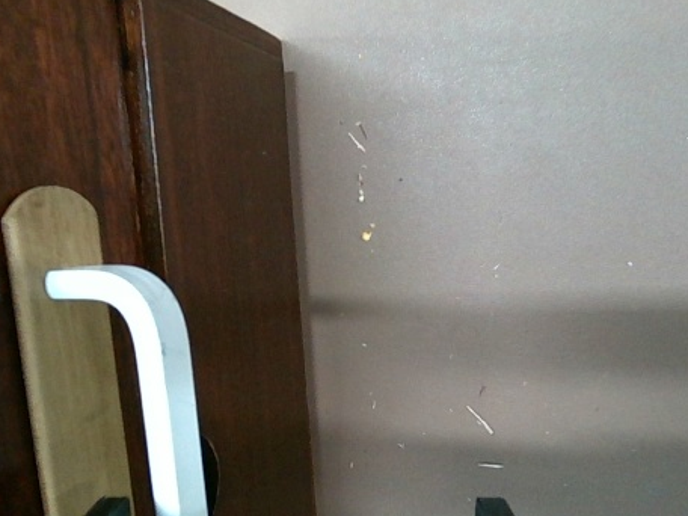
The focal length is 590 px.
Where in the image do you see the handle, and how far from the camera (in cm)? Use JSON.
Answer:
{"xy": [165, 418], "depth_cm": 13.8}

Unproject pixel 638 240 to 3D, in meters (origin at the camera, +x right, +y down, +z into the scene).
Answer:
(0.122, -0.007, 0.242)

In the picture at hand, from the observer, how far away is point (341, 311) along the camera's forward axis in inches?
11.35

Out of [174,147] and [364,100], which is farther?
[364,100]

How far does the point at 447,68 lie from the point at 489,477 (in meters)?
0.189

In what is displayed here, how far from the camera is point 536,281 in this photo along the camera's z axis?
257mm

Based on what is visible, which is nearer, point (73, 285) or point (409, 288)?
point (73, 285)

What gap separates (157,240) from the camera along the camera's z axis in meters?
0.182

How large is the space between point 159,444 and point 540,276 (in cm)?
17.9

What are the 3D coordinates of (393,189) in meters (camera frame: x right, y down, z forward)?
(0.023, -0.032, 0.274)

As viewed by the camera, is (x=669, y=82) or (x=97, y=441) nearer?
(x=97, y=441)

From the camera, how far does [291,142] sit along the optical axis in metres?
0.287

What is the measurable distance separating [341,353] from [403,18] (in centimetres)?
15.8

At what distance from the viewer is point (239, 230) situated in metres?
0.232

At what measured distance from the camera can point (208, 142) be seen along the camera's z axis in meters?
0.212

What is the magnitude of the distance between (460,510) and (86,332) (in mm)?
206

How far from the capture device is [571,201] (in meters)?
0.249

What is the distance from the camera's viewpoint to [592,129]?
0.799 ft
